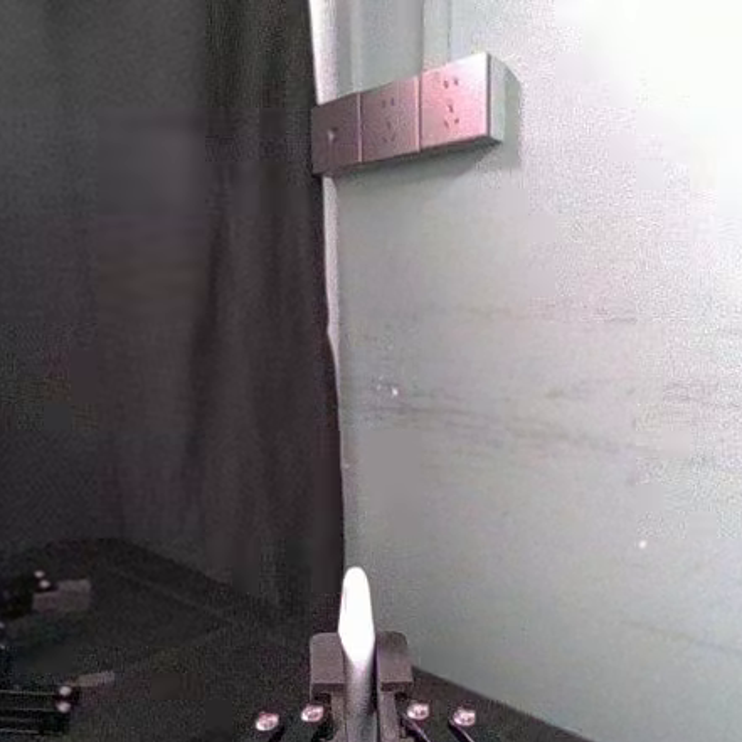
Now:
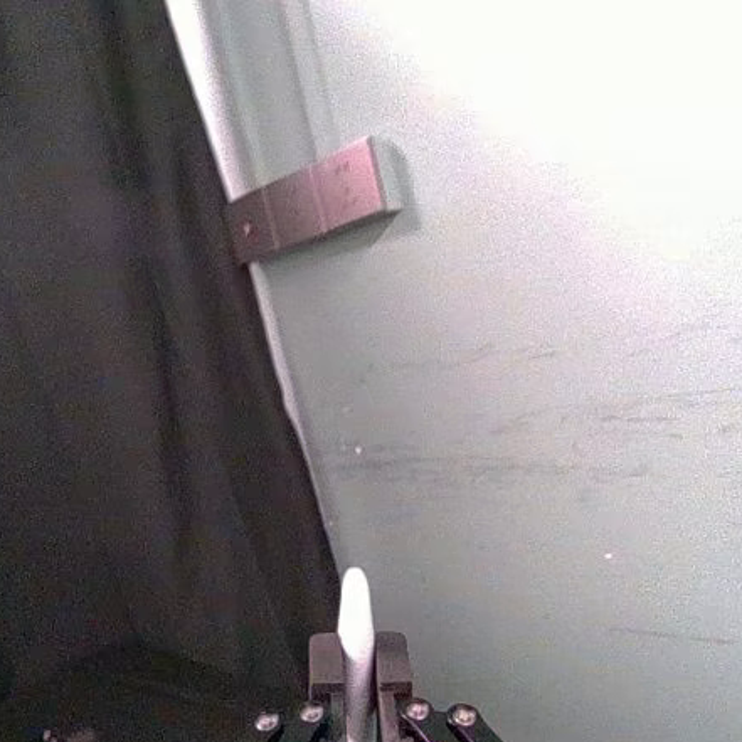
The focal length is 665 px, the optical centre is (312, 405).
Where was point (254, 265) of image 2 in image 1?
[328, 178]
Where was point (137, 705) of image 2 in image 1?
[120, 595]
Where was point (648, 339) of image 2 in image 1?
out of view
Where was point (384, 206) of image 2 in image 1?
[487, 132]
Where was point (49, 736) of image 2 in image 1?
[41, 575]
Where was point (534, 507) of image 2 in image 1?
[573, 480]
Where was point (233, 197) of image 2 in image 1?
[323, 99]
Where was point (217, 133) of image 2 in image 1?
[319, 30]
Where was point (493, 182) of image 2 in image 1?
[613, 124]
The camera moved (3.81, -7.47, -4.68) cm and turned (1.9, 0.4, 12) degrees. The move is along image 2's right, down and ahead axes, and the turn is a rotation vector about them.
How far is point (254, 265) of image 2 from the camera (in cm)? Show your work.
In image 1: (328, 178)
Lens distortion: small
Without the rotation = (328, 178) rotated by (-1.9, -0.4, -12) degrees = (278, 204)
Shift in y = 204 - 265 = -61 px
Pixels from centre = 204 - 405 = -201 px
Depth = (focal length · move down - pixels from centre · move ahead) / shift = (665 · (-7.47) - (-201) · (-4.68)) / (-61) = (-4967.55 - 940.68) / (-61) = -5908.23 / (-61) = 96.9 cm
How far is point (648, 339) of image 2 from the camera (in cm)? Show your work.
In image 1: out of view, so can't triangulate
Estimated depth ≈ 66.7 cm
